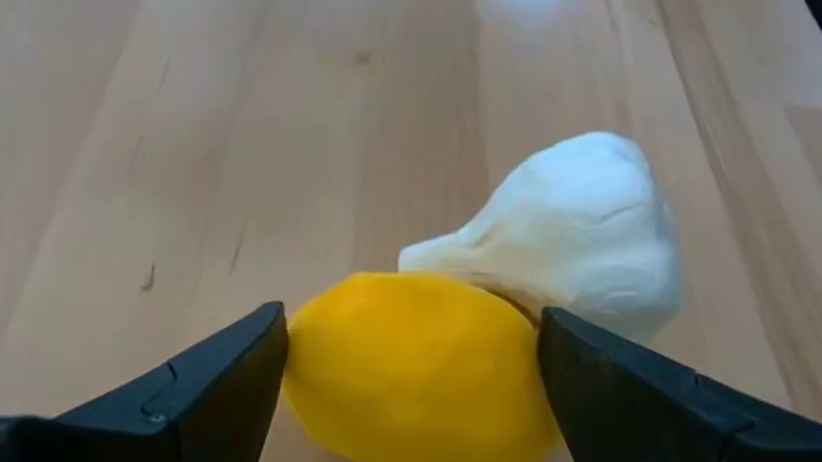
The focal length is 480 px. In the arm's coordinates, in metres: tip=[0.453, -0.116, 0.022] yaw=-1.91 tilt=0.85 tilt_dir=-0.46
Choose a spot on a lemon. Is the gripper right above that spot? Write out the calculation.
Lemon: at (414, 374)
Where the gripper would land: (400, 329)
Gap right in the picture ≈ 0.001 m
Gap up in the picture ≈ -0.012 m
Picture right, in the arm's axes = (cos(yaw), sin(yaw)) = (cos(-1.91), sin(-1.91)) = (-0.333, -0.943)
Picture up, in the arm's axes = (-sin(yaw), cos(yaw)) = (0.943, -0.333)
Move = gap right · picture right + gap up · picture up = 0.001 · (-0.333, -0.943) + (-0.012) · (0.943, -0.333) = (-0.012, 0.003) m
Target = tip + move = (0.453, -0.116) + (-0.012, 0.003) = (0.441, -0.113) m
Distance to move = √((-0.012)² + 0.003²) = 0.012 m
Lined up (within 0.02 m)? 0.012 < 0.02, so yes
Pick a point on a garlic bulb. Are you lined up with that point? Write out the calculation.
Garlic bulb: at (563, 255)
Where the gripper would land: (400, 329)
Gap right in the picture ≈ 0.037 m
Gap up in the picture ≈ 0.015 m
Picture right, in the arm's axes = (cos(yaw), sin(yaw)) = (cos(-1.91), sin(-1.91)) = (-0.333, -0.943)
Picture up, in the arm's axes = (-sin(yaw), cos(yaw)) = (0.943, -0.333)
Move = gap right · picture right + gap up · picture up = 0.037 · (-0.333, -0.943) + 0.015 · (0.943, -0.333) = (0.002, -0.040) m
Target = tip + move = (0.453, -0.116) + (0.002, -0.040) = (0.455, -0.156) m
Distance to move = √(0.002² + (-0.040)²) = 0.040 m
Lined up (within 0.02 m)? 0.040 ≥ 0.02, so no
